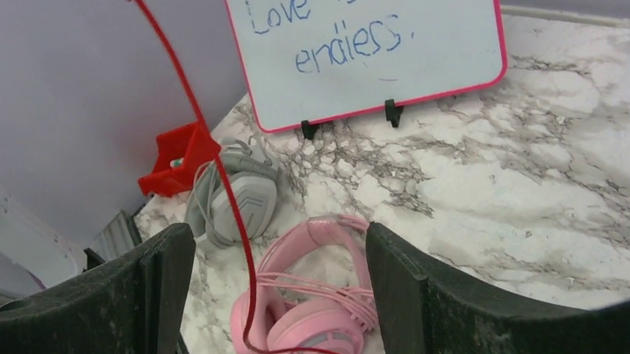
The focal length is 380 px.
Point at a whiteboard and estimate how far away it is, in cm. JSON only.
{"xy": [358, 37], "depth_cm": 56.4}
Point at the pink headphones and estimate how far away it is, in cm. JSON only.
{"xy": [326, 322], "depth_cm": 37.7}
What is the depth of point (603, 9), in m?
0.487
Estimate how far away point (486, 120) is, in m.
0.497
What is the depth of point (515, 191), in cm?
42.9
